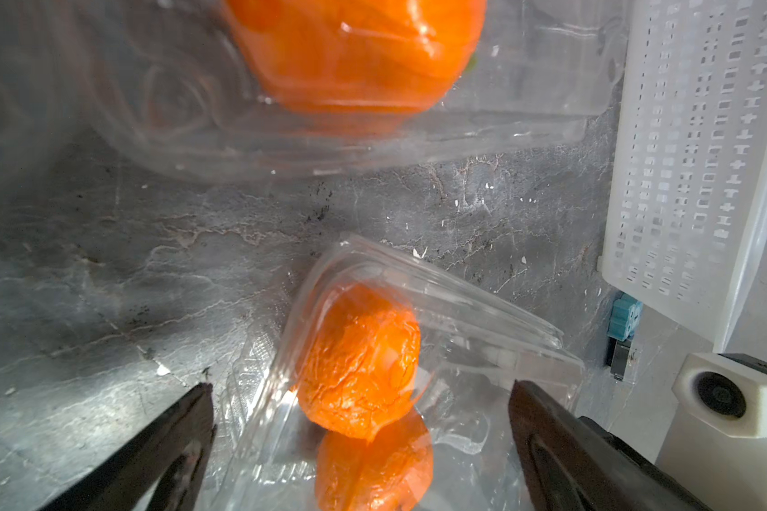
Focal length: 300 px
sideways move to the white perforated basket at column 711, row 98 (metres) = right: 0.27
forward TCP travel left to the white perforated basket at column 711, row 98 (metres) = 0.19
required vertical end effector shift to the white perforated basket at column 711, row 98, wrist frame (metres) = up: 0.07
